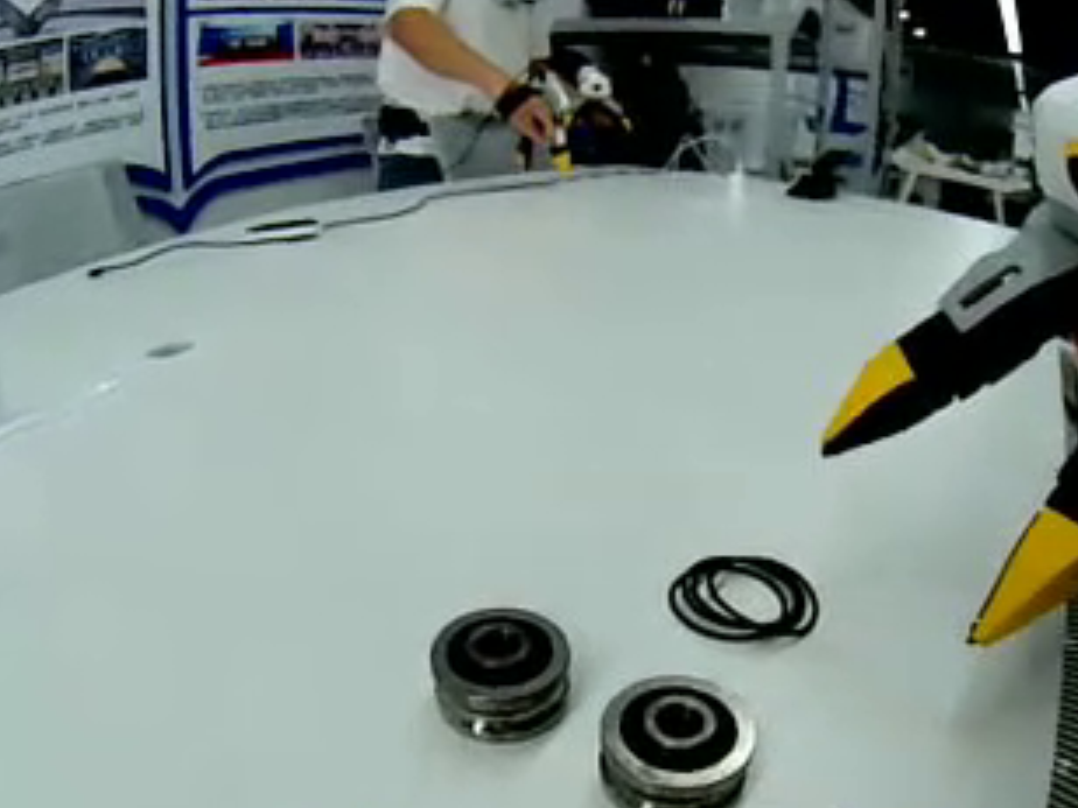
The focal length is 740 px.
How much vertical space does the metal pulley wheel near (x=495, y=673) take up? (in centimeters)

approx. 2.1 centimeters

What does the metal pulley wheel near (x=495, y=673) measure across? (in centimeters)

approx. 3.9 centimeters

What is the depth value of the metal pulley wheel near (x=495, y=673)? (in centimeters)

approx. 20.6 centimeters

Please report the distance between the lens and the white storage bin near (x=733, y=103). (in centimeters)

approx. 262.9 centimeters

